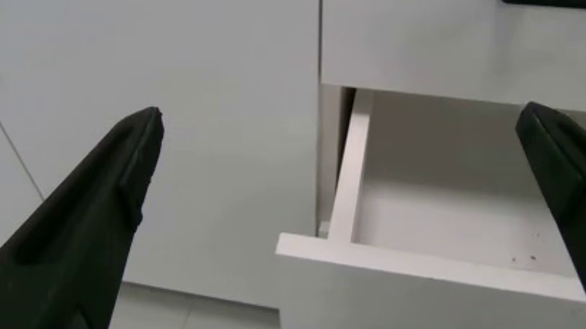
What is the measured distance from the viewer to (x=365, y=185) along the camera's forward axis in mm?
558

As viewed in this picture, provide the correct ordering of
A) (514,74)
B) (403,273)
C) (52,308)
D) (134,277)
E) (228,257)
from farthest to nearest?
1. (134,277)
2. (228,257)
3. (514,74)
4. (403,273)
5. (52,308)

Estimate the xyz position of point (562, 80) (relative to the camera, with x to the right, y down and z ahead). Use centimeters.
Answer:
(22.0, -6.9, 37.3)

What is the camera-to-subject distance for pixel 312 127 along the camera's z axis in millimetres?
455

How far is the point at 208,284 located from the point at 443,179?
36.1cm

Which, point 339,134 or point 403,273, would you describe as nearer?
point 403,273

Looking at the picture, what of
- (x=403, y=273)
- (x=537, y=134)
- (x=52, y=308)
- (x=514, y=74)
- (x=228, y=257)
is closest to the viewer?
(x=52, y=308)

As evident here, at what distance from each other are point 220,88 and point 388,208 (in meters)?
0.234

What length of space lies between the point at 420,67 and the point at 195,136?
0.238m

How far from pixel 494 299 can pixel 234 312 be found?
0.553 metres

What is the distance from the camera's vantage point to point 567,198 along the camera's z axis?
104mm

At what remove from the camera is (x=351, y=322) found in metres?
0.346

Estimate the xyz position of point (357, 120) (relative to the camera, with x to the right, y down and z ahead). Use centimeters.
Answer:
(6.0, -4.1, 43.9)

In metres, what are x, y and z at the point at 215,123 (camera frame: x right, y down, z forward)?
(-0.077, -0.042, 0.475)

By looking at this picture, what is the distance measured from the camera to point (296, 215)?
1.793 ft

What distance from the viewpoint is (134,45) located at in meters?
0.432

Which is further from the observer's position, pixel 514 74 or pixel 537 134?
pixel 514 74

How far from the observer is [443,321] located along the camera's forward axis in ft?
1.055

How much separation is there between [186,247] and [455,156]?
0.368 meters

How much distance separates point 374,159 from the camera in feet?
1.920

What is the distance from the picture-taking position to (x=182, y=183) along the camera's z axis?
55.0cm

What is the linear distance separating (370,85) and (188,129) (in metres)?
0.195

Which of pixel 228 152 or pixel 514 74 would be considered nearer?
pixel 514 74
